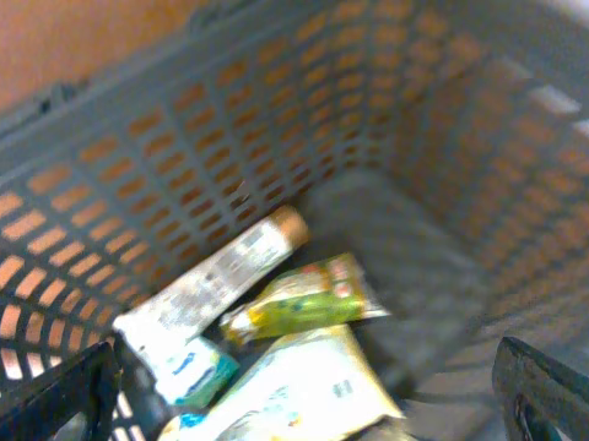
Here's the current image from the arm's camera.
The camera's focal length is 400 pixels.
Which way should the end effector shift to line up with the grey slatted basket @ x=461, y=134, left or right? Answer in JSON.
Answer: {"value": "right"}
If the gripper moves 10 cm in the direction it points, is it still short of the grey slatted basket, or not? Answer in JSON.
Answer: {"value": true}
